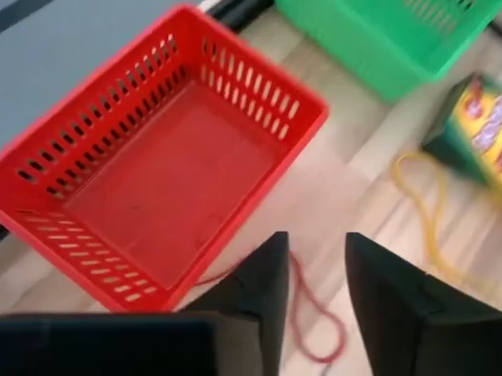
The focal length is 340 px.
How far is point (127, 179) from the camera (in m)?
0.221
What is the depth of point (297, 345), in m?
0.210
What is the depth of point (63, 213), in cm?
20.4
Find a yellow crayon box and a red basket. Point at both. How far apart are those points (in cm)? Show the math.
Yellow crayon box: pixel (496, 139), depth ≈ 24.5 cm
Red basket: pixel (126, 186), depth ≈ 21.9 cm
Gap in the image plane ≈ 25.9 cm
Depth gap = 24.5 − 21.9 = 2.6 cm
Straight-line distance = √(gap in the image plane² + depth gap²) = √(25.9² + 2.6²) = 26.0 cm
